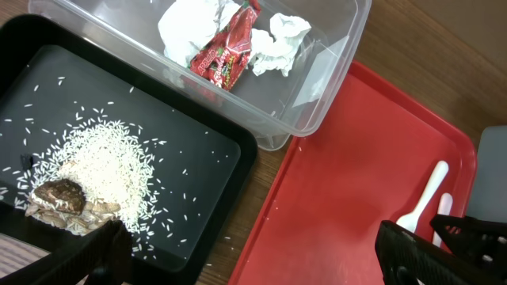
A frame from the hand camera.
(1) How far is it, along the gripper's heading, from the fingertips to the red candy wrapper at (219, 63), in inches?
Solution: Roughly 9.3 in ahead of the tips.
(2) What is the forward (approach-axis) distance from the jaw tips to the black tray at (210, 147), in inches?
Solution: Around 8.0 in to go.
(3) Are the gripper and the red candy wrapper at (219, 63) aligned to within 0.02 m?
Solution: No.
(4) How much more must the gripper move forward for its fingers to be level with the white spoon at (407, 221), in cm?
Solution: About 20.5 cm along the axis.
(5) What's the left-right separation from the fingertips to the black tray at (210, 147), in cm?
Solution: 5.2 cm left or so.
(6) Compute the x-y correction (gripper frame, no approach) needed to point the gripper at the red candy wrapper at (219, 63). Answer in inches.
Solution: Go 1.6 in left and 0.9 in up.
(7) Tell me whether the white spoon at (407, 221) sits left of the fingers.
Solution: No.
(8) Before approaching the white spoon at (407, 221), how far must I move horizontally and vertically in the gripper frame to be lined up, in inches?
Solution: Move the gripper 8.6 in right and 7.3 in down.
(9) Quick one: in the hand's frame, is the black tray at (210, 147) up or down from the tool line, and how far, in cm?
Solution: The TCP, moving up or down in the end effector's frame to center on the black tray at (210, 147), needs to go 6.8 cm down.
